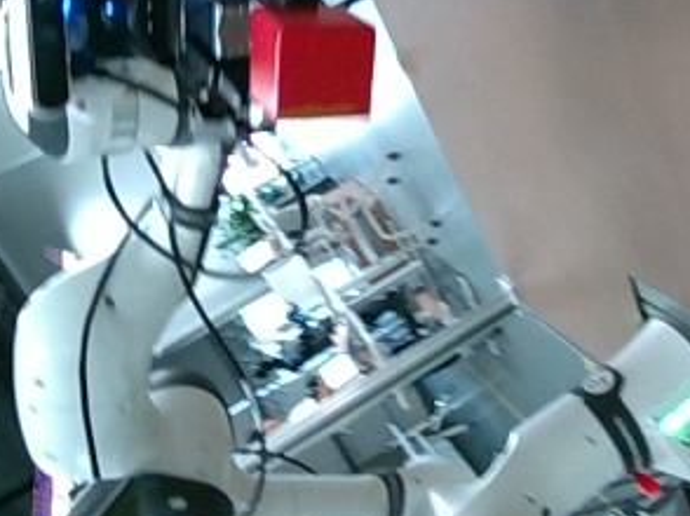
* **farther of the point at 555,496 and the point at 127,320:** The point at 555,496
* **true distance the point at 127,320 to the point at 170,160:** 0.155 metres
* **how much farther the point at 181,381 is than the point at 170,160:** 0.202 metres
* **camera depth of the point at 463,102:** 1.365 metres
* **foreground pick, the point at 76,357 vs the point at 620,226:** The point at 76,357
